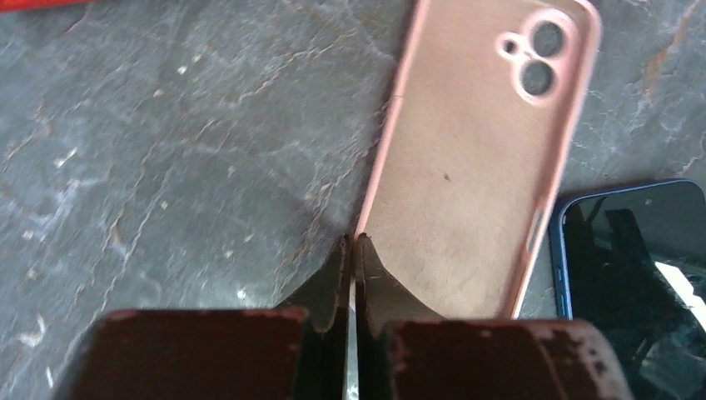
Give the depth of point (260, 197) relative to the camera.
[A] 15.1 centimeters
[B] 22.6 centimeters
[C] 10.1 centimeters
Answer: A
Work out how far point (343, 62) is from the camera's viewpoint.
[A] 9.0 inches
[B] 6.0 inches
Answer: B
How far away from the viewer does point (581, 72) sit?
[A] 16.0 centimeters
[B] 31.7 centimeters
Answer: A
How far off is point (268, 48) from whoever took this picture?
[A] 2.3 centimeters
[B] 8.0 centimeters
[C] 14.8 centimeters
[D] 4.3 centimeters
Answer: C
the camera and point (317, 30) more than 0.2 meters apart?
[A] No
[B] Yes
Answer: A
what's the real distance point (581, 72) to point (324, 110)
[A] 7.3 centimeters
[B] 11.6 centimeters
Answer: B
